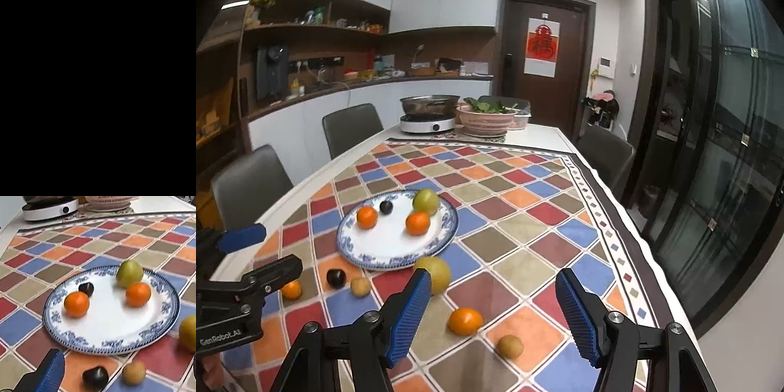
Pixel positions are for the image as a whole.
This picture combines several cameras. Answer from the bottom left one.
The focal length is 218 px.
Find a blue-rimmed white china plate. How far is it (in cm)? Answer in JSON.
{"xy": [112, 335], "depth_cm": 29.9}
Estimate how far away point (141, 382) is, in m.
0.242
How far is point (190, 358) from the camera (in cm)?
26.7
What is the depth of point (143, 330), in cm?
30.3
